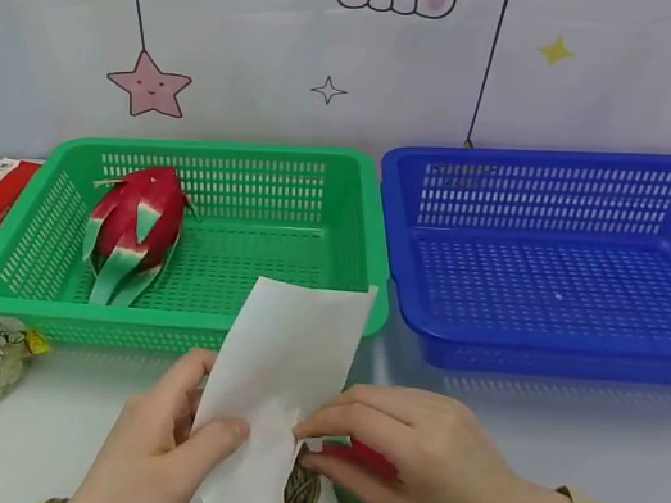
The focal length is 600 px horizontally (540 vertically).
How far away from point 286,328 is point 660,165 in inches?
20.48

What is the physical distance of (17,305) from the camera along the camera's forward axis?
1.629ft

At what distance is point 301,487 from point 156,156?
1.421 feet

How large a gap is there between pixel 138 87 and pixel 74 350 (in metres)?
0.341

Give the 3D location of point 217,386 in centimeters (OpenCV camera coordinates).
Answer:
(-5.9, 7.4, 30.4)

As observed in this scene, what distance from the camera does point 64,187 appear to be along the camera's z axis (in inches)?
23.94

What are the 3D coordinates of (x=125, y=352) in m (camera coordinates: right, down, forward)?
(-0.196, 0.106, 0.559)

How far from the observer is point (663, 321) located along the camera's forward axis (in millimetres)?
643

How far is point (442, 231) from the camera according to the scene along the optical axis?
700 millimetres

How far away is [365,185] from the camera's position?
0.602 metres

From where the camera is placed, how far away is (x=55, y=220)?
58.7cm

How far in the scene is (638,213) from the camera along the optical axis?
2.307ft

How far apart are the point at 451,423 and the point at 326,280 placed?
320 millimetres

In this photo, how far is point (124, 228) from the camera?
563 mm

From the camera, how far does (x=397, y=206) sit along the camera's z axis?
58.2cm

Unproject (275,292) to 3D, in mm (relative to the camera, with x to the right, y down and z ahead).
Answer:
(-30, 22, 305)

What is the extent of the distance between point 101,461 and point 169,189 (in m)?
0.361
